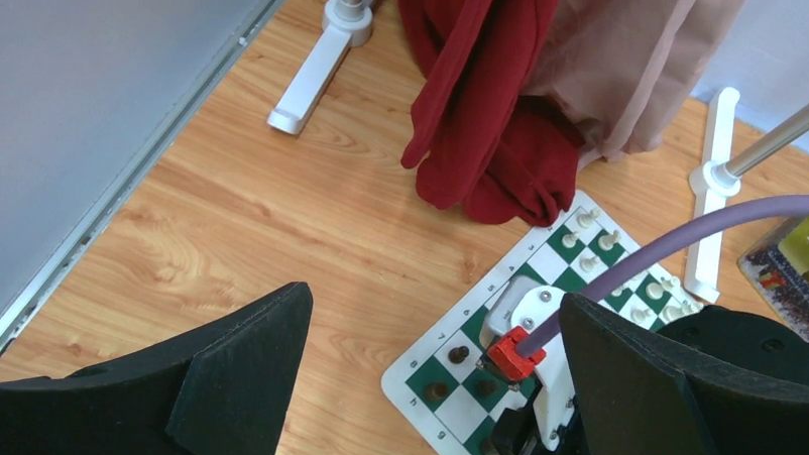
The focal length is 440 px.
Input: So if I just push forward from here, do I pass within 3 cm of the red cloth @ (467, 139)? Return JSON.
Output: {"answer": false}
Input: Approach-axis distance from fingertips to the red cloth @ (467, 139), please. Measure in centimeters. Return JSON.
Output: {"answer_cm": 17.1}
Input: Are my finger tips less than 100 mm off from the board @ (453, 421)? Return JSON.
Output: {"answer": false}
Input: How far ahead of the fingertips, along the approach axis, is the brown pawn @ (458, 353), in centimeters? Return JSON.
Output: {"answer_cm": 10.2}
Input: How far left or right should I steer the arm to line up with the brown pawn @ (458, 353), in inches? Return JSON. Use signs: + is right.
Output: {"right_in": 0.8}
